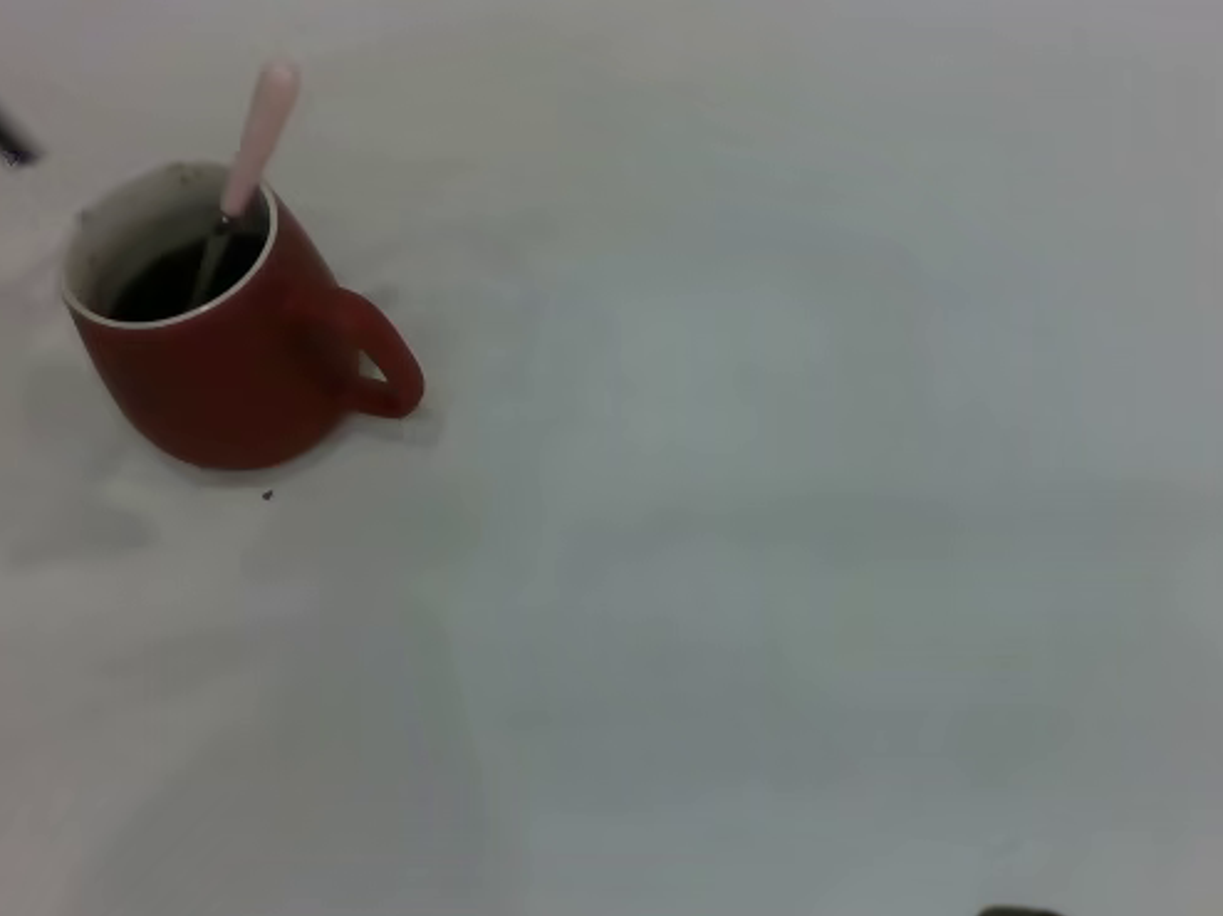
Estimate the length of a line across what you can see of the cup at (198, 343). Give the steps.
True size ≈ 9.4 cm
Endpoints: (114, 400), (322, 261)
Apparent size = √((322 - 114)² + (400 - 261)²) = 250 px
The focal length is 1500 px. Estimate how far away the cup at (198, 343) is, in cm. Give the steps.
Depth = focal length × true size / apparent size = 1500 × 9.4 / 250 = 56.4 cm
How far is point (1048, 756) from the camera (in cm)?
50.6
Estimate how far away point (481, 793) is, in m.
0.514
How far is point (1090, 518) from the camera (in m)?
0.552
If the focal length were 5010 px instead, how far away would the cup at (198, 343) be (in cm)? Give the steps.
Depth = focal length × true size / apparent size = 5010 × 9.4 / 250 = 188.4 cm
